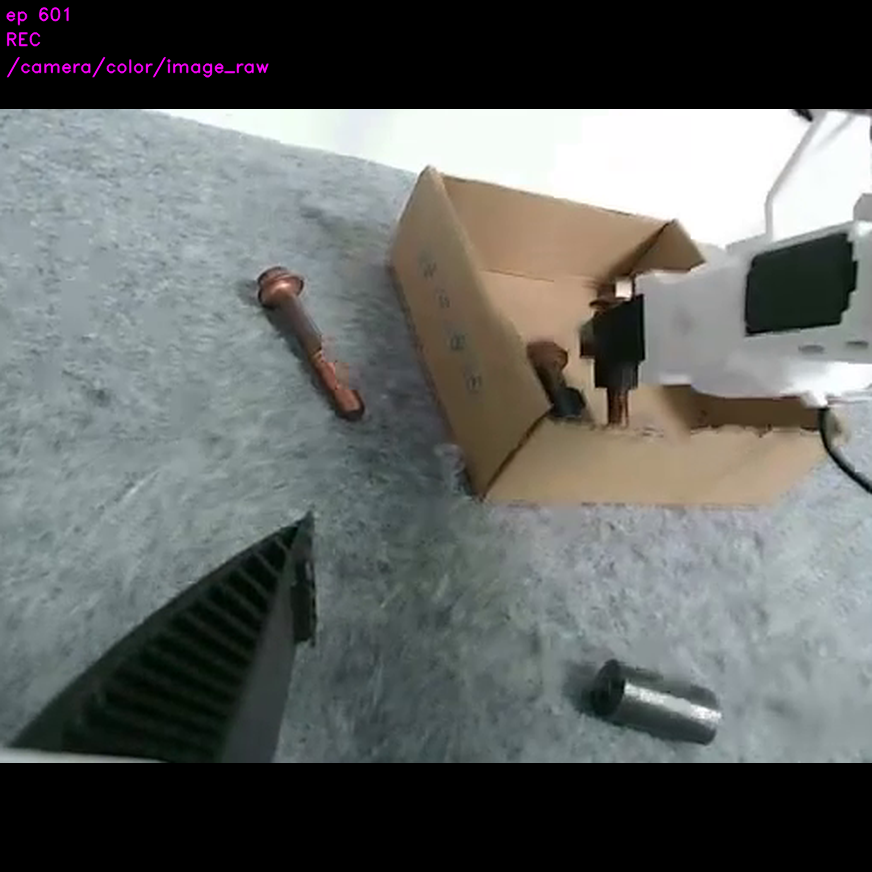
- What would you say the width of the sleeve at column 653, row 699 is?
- 0.7 in
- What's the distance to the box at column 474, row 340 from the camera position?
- 11.5 in
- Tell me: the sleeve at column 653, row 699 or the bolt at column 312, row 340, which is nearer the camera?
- The sleeve
